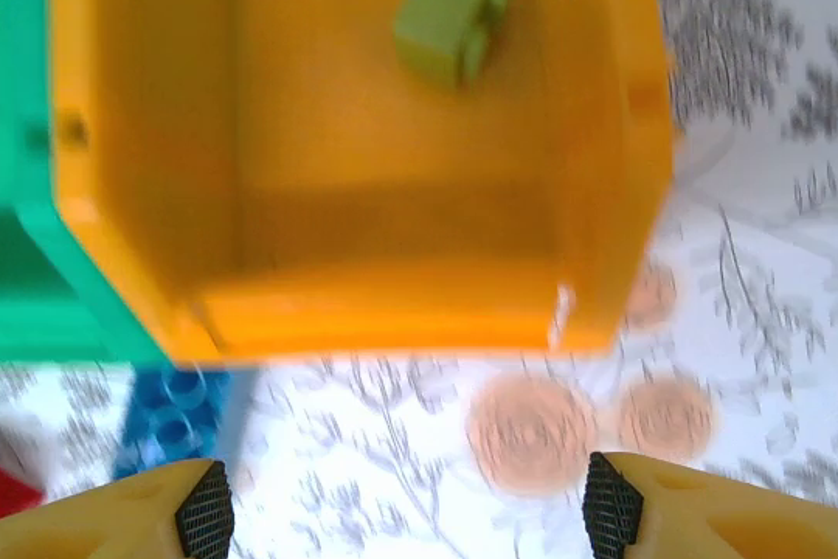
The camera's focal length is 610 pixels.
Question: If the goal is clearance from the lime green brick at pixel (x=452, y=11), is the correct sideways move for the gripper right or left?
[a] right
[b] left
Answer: b

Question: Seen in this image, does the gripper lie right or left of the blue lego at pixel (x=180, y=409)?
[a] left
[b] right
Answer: b

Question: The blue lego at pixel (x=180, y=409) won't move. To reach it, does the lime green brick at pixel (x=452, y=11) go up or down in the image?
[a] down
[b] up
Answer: a

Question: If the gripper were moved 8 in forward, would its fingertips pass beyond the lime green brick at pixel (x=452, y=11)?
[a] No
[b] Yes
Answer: b

